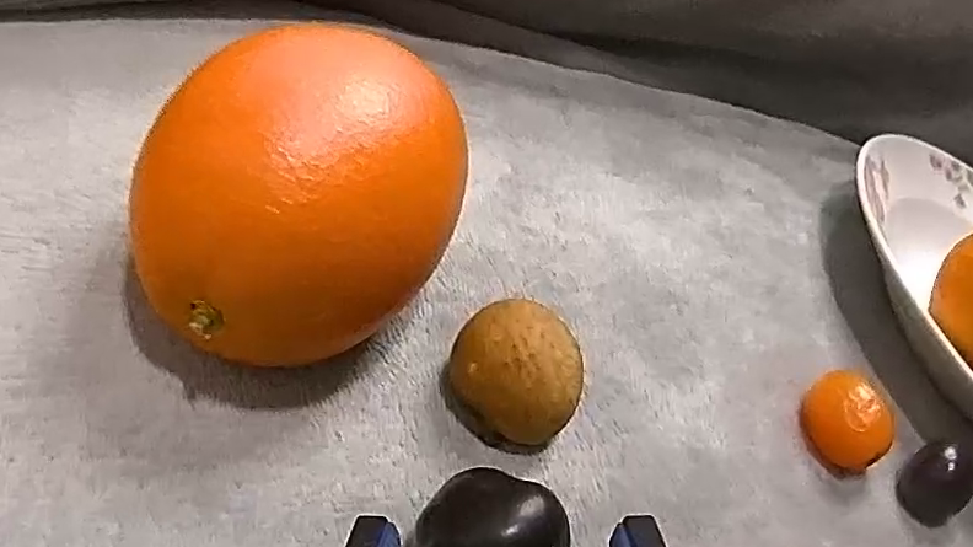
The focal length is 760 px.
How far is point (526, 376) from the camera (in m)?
0.150
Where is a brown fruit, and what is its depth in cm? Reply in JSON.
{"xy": [517, 362], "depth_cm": 15.0}
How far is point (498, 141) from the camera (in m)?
0.225
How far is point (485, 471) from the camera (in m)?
0.134
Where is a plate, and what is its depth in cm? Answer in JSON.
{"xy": [920, 194], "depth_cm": 29.0}
